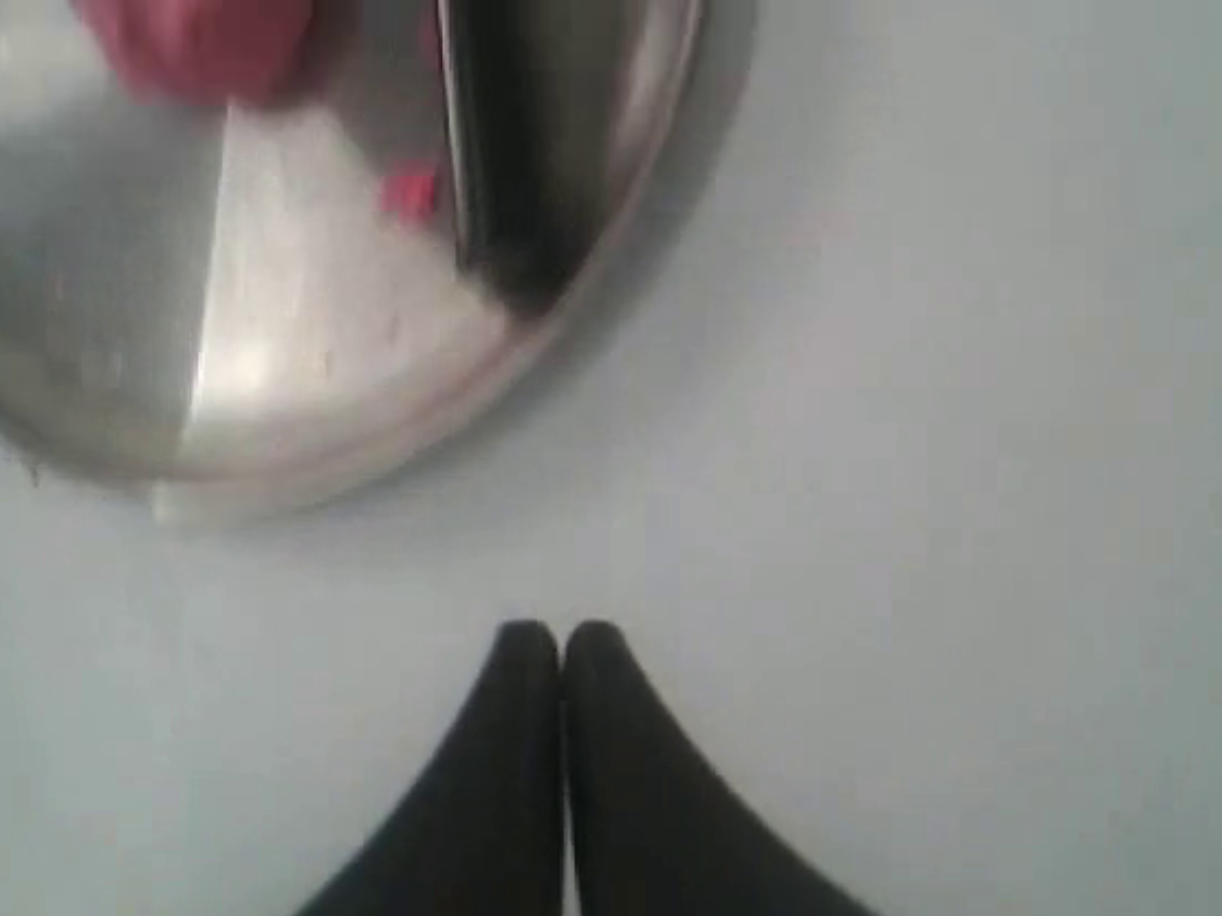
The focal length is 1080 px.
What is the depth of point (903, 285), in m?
0.273
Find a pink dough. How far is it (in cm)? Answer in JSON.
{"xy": [183, 49], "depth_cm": 28.3}
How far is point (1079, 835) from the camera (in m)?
0.250
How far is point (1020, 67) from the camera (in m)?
0.271
